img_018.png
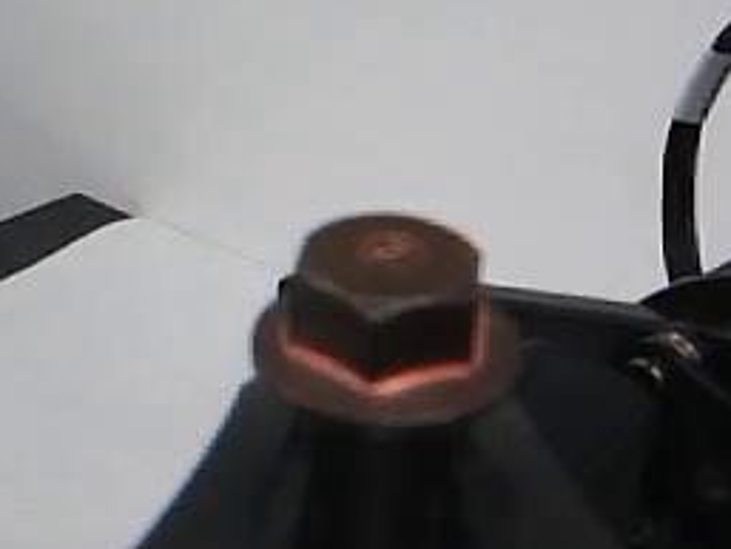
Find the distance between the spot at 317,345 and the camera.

Roughly 105 mm.

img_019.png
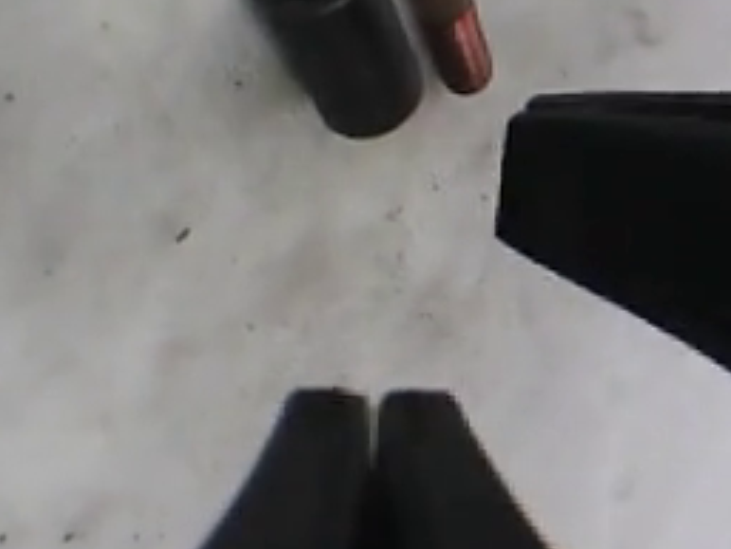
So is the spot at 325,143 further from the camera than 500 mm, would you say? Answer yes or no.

No.

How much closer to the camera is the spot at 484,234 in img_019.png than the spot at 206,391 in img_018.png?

421 mm.

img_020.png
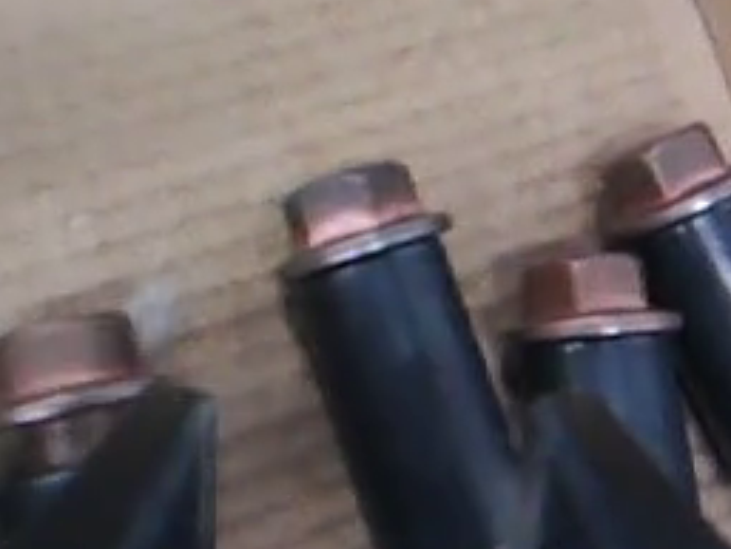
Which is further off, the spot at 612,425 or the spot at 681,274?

The spot at 681,274.

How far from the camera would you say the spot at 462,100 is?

Roughly 180 mm.

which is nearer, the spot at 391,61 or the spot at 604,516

The spot at 604,516.

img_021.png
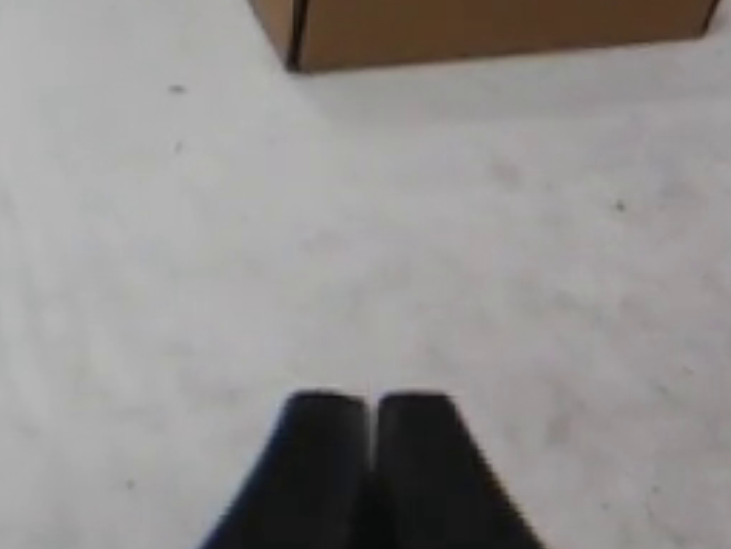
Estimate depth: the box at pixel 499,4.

Roughly 415 mm.

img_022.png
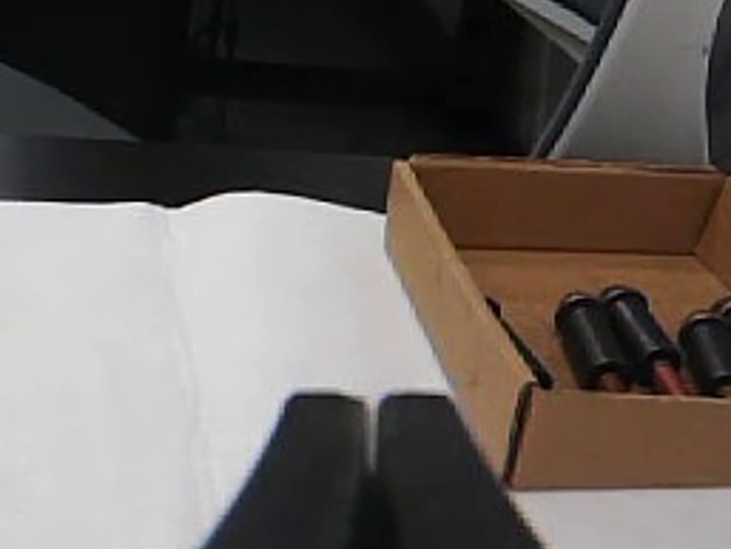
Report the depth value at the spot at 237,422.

Roughly 459 mm.

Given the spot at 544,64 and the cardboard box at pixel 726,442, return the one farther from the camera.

The spot at 544,64.

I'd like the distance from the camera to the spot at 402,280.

Roughly 548 mm.

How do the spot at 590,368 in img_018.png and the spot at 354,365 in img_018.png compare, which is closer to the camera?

The spot at 354,365 in img_018.png.

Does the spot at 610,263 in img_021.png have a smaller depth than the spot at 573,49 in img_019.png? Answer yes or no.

No.

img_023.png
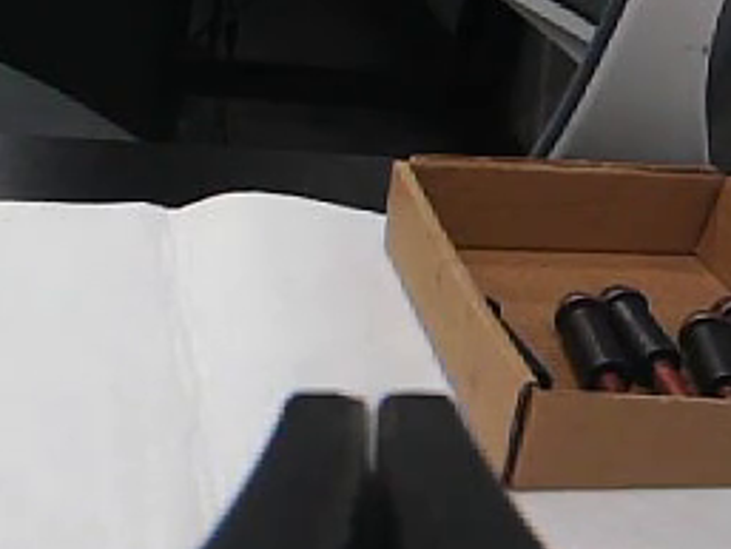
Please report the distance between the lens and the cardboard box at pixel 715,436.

Roughly 463 mm.

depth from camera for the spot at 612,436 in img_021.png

Roughly 327 mm.

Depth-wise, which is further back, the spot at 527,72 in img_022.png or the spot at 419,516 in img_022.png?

The spot at 527,72 in img_022.png.

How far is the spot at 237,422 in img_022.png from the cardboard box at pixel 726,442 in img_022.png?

Roughly 158 mm.

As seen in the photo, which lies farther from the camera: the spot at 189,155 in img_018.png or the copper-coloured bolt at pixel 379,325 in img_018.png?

The spot at 189,155 in img_018.png.

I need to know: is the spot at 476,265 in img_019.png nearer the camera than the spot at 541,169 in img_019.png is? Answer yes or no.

No.

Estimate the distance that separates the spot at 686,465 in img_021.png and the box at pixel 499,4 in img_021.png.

Roughly 156 mm.

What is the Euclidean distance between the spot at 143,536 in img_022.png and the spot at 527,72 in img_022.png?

Roughly 1857 mm.

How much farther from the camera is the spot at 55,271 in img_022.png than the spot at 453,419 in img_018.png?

415 mm.

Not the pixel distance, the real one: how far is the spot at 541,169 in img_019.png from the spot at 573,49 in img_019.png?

Roughly 94 mm.

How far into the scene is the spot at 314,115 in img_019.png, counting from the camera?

Roughly 228 mm.

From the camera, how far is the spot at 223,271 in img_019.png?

Roughly 228 mm.

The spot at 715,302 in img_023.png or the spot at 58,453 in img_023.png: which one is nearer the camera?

The spot at 58,453 in img_023.png.

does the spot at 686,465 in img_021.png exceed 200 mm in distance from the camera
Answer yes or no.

Yes.

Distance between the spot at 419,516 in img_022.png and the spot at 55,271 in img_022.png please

Roughly 438 mm.

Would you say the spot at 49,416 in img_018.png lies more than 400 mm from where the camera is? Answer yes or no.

Yes.

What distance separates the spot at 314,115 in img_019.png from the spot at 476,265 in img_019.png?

Roughly 90 mm.

